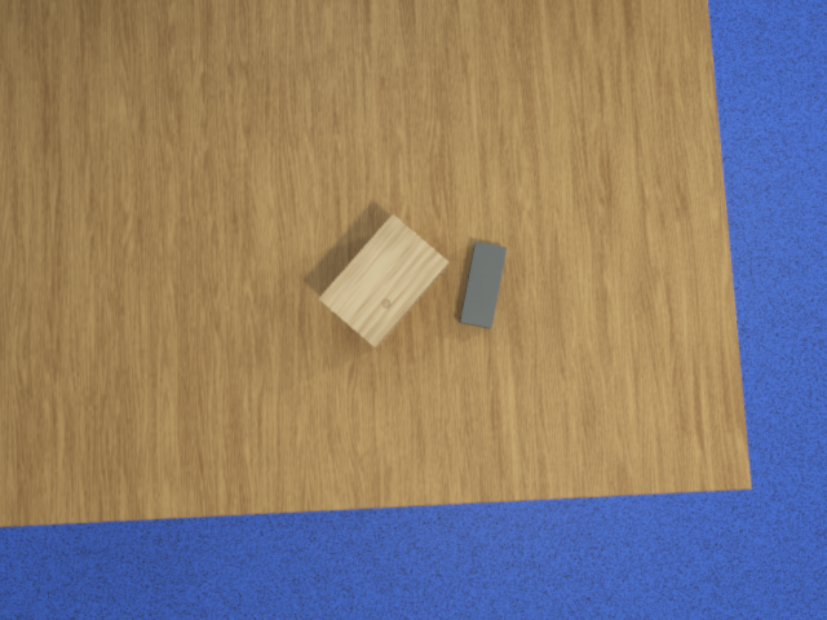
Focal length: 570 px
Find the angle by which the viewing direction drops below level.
86 degrees
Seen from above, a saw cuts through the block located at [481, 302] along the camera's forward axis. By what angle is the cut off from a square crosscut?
79 degrees
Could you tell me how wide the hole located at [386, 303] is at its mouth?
1 cm
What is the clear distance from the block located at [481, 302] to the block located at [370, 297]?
3 cm
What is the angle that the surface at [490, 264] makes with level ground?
0 degrees
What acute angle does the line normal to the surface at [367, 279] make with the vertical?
0 degrees
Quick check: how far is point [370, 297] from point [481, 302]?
15 cm
